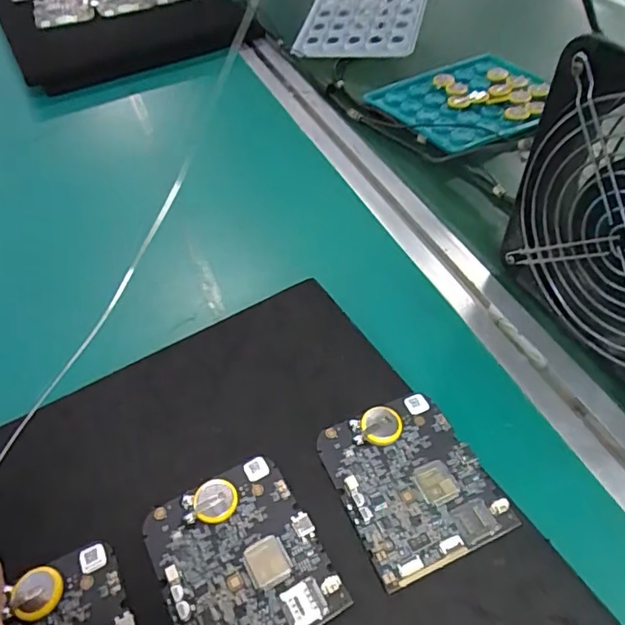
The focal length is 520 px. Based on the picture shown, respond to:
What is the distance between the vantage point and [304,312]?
12.69 inches

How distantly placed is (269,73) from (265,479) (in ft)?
1.50

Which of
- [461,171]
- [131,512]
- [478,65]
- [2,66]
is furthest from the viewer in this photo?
[2,66]

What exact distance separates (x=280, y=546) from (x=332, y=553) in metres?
0.02

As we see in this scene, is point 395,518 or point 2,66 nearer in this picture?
point 395,518

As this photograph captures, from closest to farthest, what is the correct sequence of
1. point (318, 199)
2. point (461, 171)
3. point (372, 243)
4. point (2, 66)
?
point (461, 171) → point (372, 243) → point (318, 199) → point (2, 66)

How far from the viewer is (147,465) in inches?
10.29

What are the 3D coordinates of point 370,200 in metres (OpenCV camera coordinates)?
(0.047, -0.089, 0.417)

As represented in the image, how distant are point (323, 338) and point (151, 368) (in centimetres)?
10.2

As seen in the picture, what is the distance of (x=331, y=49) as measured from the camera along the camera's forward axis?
1.833ft

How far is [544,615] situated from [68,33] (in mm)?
699

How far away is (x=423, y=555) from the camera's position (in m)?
0.22

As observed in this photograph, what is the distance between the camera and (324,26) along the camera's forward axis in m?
0.57

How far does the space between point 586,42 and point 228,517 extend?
269 millimetres

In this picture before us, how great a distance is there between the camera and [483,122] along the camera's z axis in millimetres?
452

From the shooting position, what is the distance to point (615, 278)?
265 millimetres

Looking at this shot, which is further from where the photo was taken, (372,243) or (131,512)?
(372,243)

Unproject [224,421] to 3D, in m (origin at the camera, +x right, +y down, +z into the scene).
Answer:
(-0.046, 0.058, 0.275)

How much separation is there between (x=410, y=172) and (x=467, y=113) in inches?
3.45

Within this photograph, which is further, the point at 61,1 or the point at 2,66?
the point at 2,66

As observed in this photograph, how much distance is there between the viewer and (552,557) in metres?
0.22

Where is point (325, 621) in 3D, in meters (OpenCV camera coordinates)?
(0.005, 0.123, 0.207)

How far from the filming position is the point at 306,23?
1.879ft
